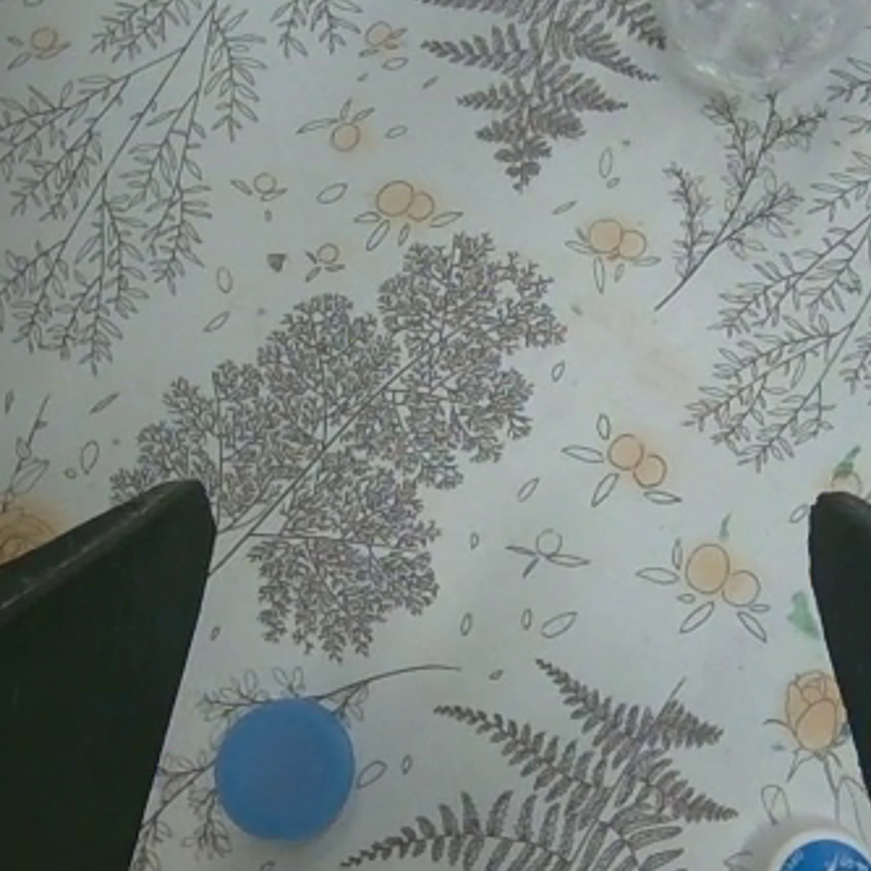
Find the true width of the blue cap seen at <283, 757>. 3.3 cm
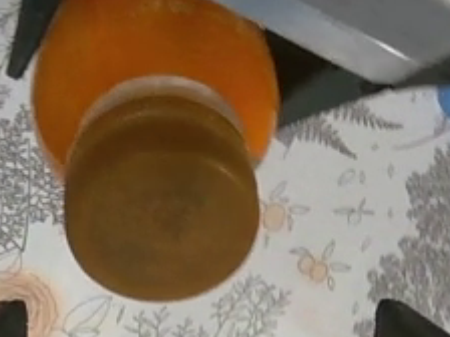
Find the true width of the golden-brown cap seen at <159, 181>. 3.8 cm
